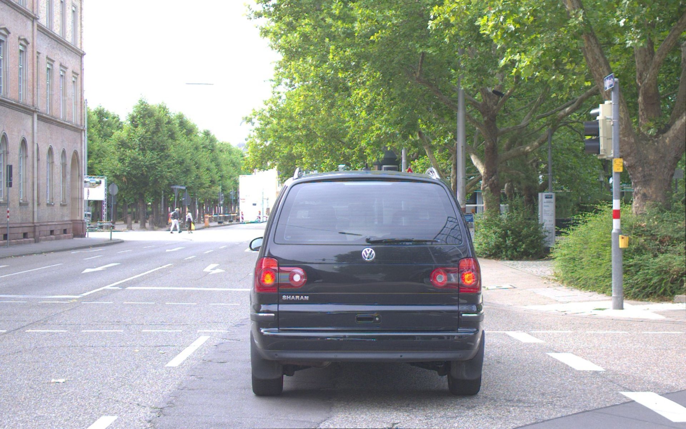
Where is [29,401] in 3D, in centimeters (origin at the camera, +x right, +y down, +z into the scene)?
(-238, 146, 939)

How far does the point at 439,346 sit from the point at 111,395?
2911 millimetres

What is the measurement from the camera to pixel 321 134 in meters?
74.1

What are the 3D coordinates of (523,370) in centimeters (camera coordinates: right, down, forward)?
(168, 146, 1123)

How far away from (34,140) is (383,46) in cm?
2182

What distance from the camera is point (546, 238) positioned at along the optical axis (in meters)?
36.3

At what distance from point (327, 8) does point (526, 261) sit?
11811 mm

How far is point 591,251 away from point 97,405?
1467 cm

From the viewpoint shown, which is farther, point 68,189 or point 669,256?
point 68,189

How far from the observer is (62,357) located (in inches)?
488

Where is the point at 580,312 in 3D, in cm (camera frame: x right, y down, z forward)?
(365, 155, 1866)

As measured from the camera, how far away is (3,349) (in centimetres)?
1317

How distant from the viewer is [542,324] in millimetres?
16854

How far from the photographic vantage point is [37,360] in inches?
473

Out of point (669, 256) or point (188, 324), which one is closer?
point (188, 324)

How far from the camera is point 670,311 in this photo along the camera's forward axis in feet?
60.3

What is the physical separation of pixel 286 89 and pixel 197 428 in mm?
68131

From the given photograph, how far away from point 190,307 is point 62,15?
44.3 meters

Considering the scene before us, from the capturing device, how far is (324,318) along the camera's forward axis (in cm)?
841

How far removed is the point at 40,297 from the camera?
20718mm

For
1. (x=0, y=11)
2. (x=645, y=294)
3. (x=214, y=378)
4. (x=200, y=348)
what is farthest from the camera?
(x=0, y=11)

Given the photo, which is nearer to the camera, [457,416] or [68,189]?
[457,416]

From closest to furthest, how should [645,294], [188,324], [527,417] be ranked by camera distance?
[527,417], [188,324], [645,294]
